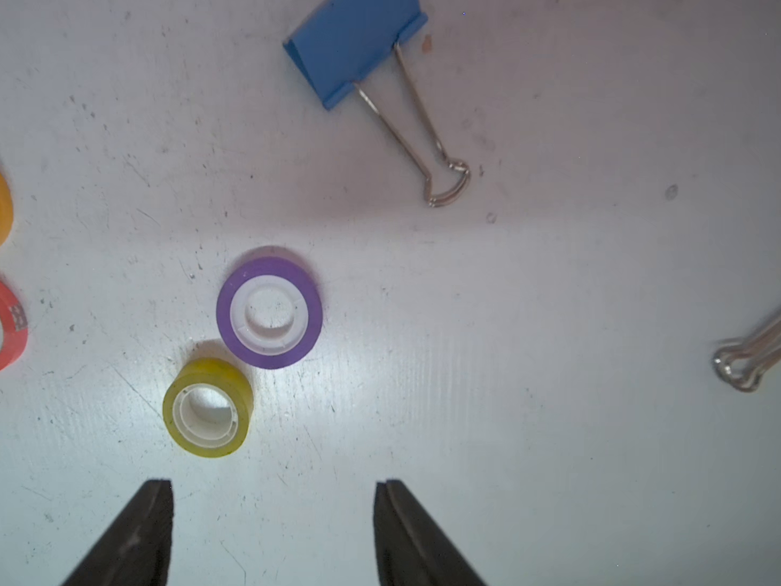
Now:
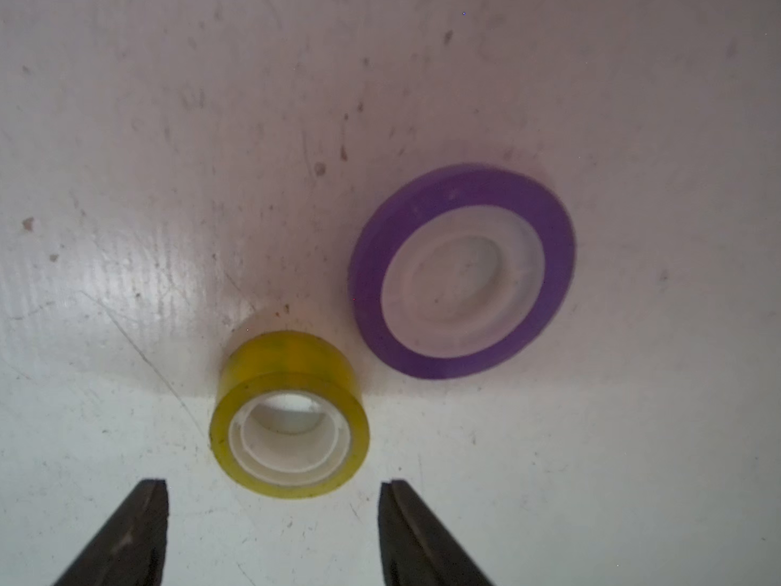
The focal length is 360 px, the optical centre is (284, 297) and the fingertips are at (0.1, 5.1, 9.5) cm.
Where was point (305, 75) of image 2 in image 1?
[174, 240]
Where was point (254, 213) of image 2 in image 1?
[169, 301]
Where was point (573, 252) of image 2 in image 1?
[322, 287]
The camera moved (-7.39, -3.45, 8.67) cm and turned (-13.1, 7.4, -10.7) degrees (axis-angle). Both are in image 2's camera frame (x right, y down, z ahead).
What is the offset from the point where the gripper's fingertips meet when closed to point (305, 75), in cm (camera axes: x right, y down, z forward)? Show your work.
In image 1: (174, 240)
Lens distortion: small
Without the rotation = (174, 240) rotated by (13.1, -7.4, 10.7) degrees = (133, 118)
Shift in x = 133 - 305 = -172 px
Pixels from centre = 133 - 284 = -151 px
Depth = (focal length * move right - pixels from centre * move ahead) / shift = (360 * (-7.39) - (-151) * 8.67) / (-172) = (-2660.4 - (-1309.17)) / (-172) = -1351.23 / (-172) = 7.9 cm
Right of the camera ~ 0.4 cm
Down from the camera ~ -4.5 cm
From the fingertips = (right, down, depth) - fingertips = (0.4, -4.5, 7.9) - (0.1, 5.1, 9.5) = (0.3, -9.6, -1.6) cm
Between the fingers? no
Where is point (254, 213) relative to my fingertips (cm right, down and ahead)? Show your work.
In image 1: (169, 301)
Lens distortion: small
Without the rotation = (169, 301) rotated by (13.1, -7.4, 10.7) degrees = (120, 188)
Shift in x = 120 - 254 = -134 px
Pixels from centre = 120 - 284 = -164 px
Depth = (focal length * move right - pixels from centre * move ahead) / shift = (360 * (-7.39) - (-164) * 8.67) / (-134) = (-2660.4 - (-1421.88)) / (-134) = -1238.52 / (-134) = 9.2 cm
Right of the camera ~ -0.8 cm
Down from the camera ~ -2.0 cm
From the fingertips = (right, down, depth) - fingertips = (-0.8, -2.0, 9.2) - (0.1, 5.1, 9.5) = (-0.9, -7.1, -0.3) cm
Between the fingers? no
